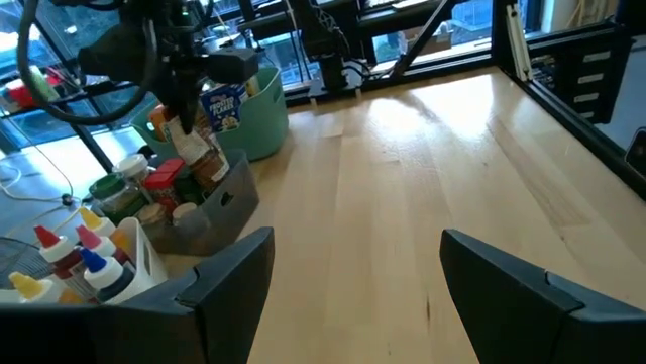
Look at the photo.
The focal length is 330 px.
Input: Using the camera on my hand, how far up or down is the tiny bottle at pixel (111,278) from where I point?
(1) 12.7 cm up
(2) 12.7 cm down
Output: 2
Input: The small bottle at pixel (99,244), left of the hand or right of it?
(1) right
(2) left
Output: 2
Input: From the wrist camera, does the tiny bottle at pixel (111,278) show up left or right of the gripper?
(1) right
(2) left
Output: 2
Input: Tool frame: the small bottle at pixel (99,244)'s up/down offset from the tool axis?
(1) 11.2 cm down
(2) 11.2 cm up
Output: 1
